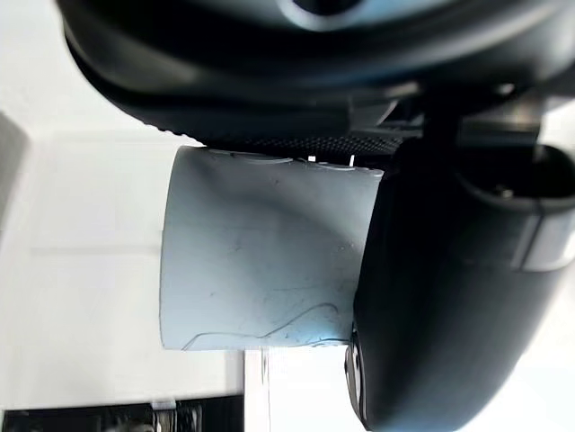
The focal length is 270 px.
How long would a straight line from the spot at (215,371) to the spot at (335,291) be, in inches? -> 31.3 inches
How long would a straight line from the spot at (302,276) to the spot at (376,232) be, in inches? -> 1.1 inches
How long would a straight line from the spot at (216,256) to the spot at (335,147) be, in inches? -> 1.8 inches
Please report the distance between the lens and the spot at (335,291). Measure in inches. -> 3.2 inches
